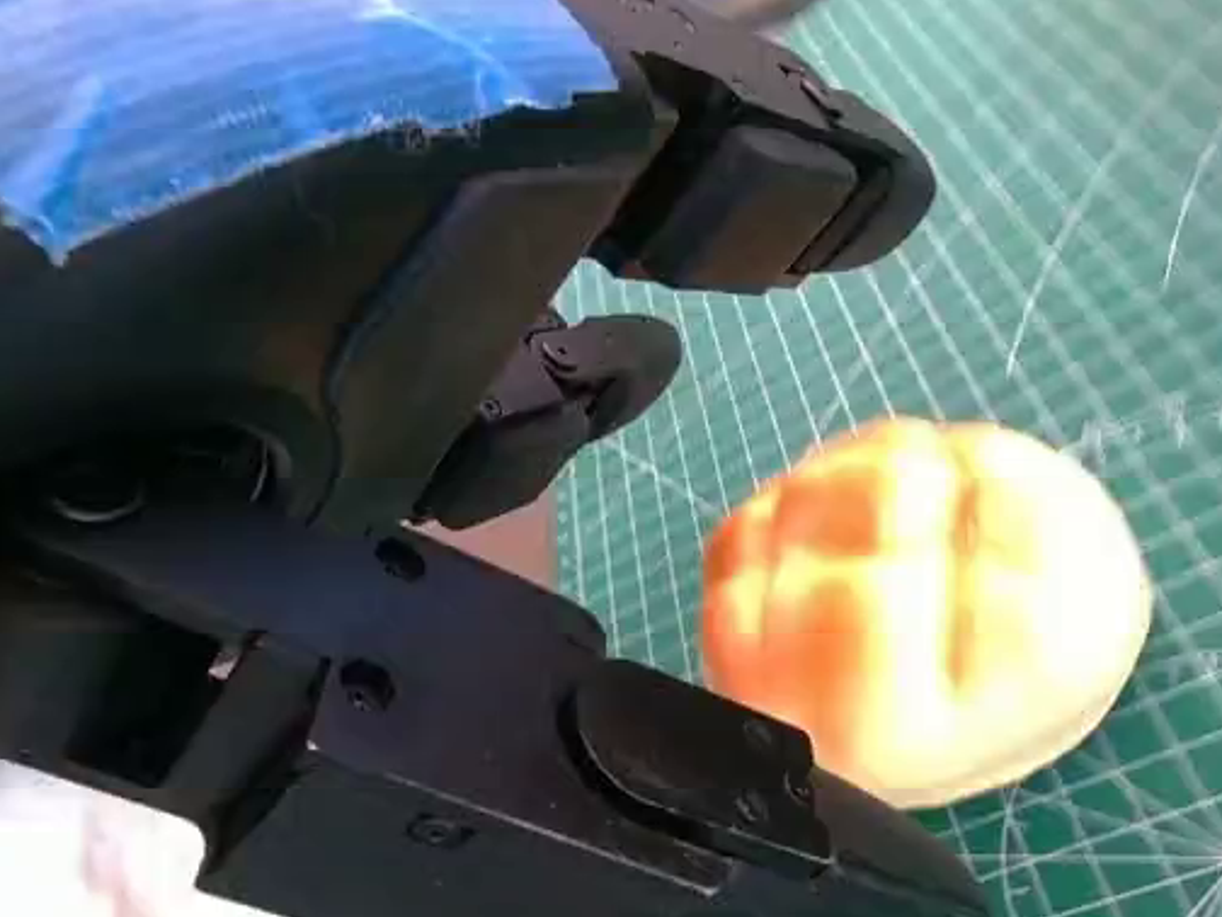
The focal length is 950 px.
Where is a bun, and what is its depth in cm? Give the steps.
Location: (929, 612)
Opposite edges: (763, 480), (1099, 719)
Apparent size = √((1099 - 763)² + (719 - 480)²) = 412 px
Actual size ≈ 6.9 cm
Depth = focal length × actual size / apparent size = 950 × 6.9 / 412 = 15.9 cm
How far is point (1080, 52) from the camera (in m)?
0.251
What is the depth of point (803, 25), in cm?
35.3
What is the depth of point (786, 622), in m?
0.159
